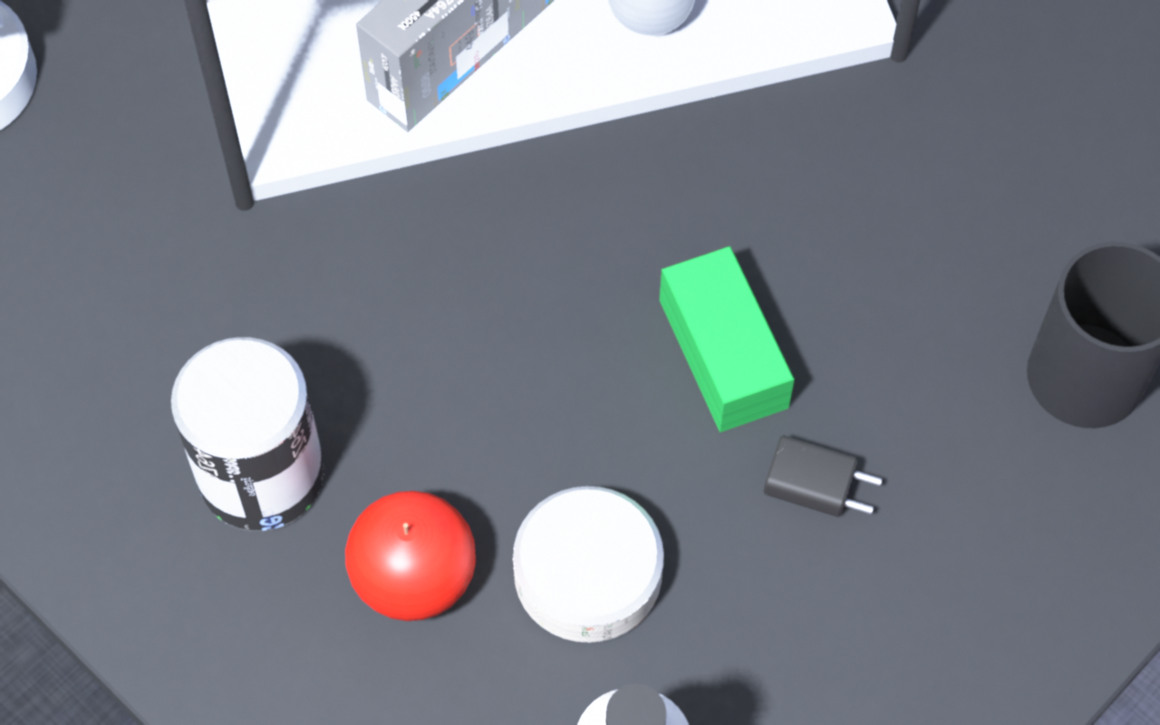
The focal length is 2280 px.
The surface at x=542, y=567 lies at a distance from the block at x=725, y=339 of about 0.6 feet.
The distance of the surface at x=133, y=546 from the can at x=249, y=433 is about 0.5 feet.
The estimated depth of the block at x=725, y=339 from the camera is 4.4 feet.
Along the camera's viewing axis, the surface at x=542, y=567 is 4.2 feet out.
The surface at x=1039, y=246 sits 4.7 feet from the camera.
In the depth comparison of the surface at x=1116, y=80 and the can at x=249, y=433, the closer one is the can at x=249, y=433.
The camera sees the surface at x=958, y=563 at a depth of 4.3 feet.
